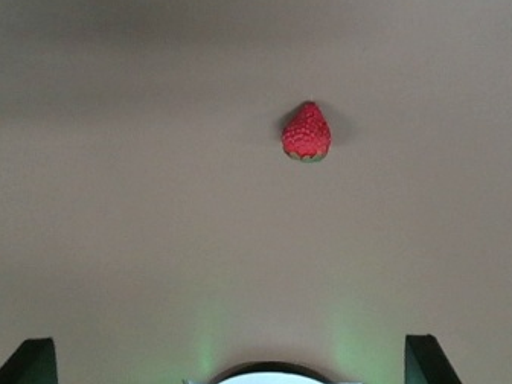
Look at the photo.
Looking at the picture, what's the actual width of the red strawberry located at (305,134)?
about 30 millimeters
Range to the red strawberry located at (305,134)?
about 379 millimeters
